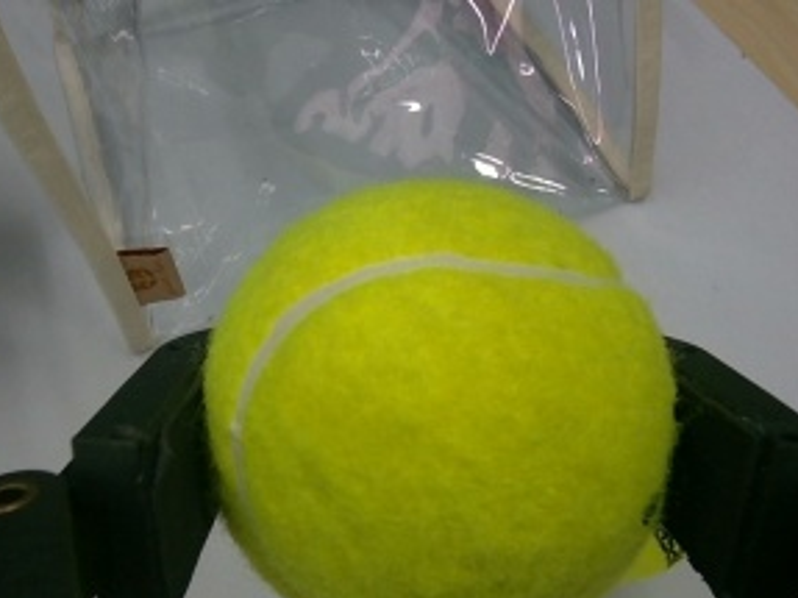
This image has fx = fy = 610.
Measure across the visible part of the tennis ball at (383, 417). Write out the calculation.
Actual span ~ 6.0 cm
Endpoints: (209, 417), (671, 417)
Span in pixels = 671 - 209 = 462 px
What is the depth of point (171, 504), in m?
0.073
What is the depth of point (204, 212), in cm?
28.9
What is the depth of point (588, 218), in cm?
28.7
